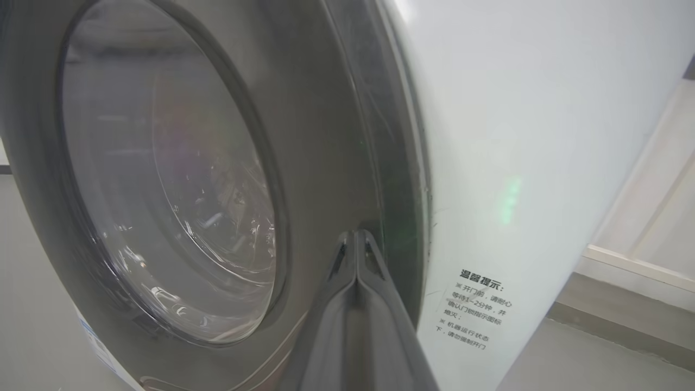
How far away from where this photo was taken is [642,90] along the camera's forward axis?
9.4 centimetres

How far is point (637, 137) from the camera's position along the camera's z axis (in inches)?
3.89

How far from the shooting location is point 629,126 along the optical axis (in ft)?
0.324

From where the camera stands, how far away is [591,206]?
0.112 meters

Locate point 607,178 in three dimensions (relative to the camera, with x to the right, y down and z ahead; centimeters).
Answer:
(10.8, -1.6, 10.7)

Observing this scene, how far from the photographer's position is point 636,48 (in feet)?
0.303

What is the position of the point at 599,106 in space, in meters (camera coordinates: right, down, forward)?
(0.098, -0.043, 0.099)

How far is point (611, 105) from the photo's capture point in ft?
0.323

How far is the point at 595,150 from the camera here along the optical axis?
0.103 meters

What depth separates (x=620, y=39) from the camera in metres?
0.093

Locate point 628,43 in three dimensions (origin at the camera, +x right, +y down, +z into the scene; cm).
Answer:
(10.5, -6.5, 9.3)

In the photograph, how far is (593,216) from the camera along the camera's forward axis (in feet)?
0.374
